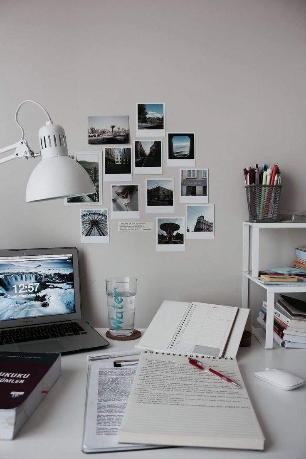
The bigger of the two, the photo of palm trees at (108, 129) or the drinking glass, is the drinking glass.
The camera sees the drinking glass at a depth of 4.4 feet.
From the viewpoint of this photo, the silver pen at (112, 354) is 4.0 feet away.
